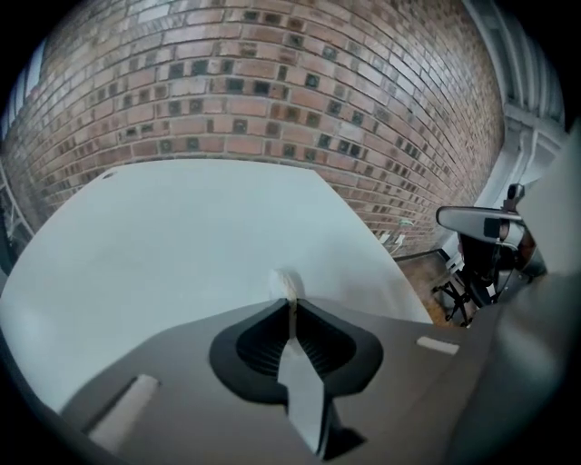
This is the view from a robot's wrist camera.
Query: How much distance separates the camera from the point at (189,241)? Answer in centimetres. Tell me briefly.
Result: The point at (189,241) lies at roughly 14.4 cm from the camera.
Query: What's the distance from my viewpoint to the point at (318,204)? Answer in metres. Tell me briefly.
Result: The point at (318,204) sits 0.274 m from the camera.
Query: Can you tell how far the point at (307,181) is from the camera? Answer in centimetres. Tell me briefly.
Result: The range from the camera to the point at (307,181) is 37.0 cm.
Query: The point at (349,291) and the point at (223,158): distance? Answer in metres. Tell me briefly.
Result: The point at (223,158) lies at a distance from the point at (349,291) of about 0.499 m.
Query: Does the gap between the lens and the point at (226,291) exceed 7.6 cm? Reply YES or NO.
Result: YES.
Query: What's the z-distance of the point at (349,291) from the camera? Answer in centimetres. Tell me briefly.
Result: From the lens, the point at (349,291) is about 13.8 cm away.
